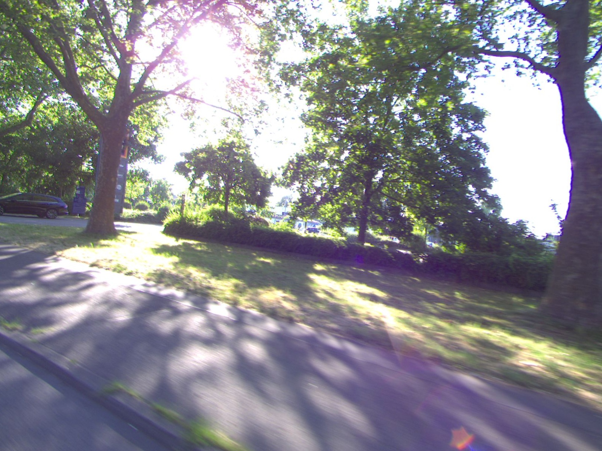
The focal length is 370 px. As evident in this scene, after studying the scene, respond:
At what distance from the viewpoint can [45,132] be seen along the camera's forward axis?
36134mm

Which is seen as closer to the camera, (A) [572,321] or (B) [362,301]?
(A) [572,321]

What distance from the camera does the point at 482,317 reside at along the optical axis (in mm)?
7659

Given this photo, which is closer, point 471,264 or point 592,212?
point 592,212

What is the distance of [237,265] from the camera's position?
12551 millimetres

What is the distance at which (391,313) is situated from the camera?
7076 millimetres

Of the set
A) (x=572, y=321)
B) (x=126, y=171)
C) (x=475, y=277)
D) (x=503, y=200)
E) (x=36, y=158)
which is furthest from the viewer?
(x=36, y=158)

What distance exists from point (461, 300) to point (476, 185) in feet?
24.2

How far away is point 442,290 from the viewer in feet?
39.3

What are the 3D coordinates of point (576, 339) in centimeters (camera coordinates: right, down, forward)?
(472, 188, 604)

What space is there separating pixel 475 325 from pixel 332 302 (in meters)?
2.80

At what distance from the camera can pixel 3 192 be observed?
46970 mm

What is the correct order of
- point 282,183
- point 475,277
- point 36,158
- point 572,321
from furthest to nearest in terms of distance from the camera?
point 36,158 > point 282,183 > point 475,277 > point 572,321

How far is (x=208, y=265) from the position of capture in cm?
1131

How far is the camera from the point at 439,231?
15261 millimetres

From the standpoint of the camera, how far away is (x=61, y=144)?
33.1 metres

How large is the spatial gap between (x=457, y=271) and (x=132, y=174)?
30173 millimetres

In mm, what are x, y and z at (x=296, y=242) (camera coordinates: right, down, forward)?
(-181, 805, 18374)

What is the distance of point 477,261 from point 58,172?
3307cm

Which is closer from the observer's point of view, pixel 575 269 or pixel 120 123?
pixel 575 269

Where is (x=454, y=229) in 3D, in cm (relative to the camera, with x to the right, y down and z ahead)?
(640, 16, 1509)

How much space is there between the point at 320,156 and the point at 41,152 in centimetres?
3094

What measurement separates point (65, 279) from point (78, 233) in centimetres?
1248
